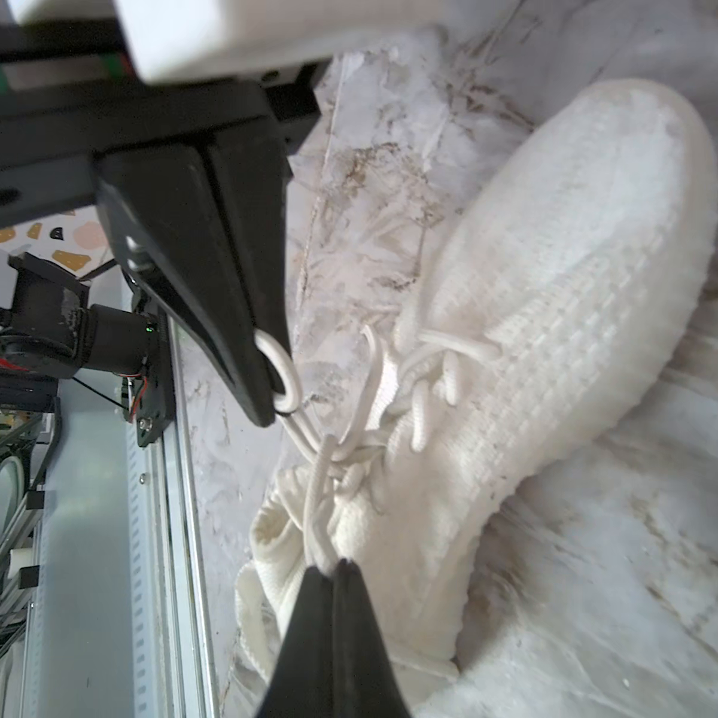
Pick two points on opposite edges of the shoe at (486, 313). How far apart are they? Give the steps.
Real size ≈ 22.6 cm
Edge pixels: (252, 662), (642, 81)
Size in the image = √((642 - 252)² + (662 - 81)²) = 700 px
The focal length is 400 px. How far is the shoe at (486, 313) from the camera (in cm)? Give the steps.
Distance from the camera = focal length · real size / size in the image = 400 · 22.6 / 700 = 12.9 cm
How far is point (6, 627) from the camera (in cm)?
73.6
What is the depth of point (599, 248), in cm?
12.2
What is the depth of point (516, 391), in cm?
12.7
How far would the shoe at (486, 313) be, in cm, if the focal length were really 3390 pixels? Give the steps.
Distance from the camera = focal length · real size / size in the image = 3390 · 22.6 / 700 = 109.4 cm
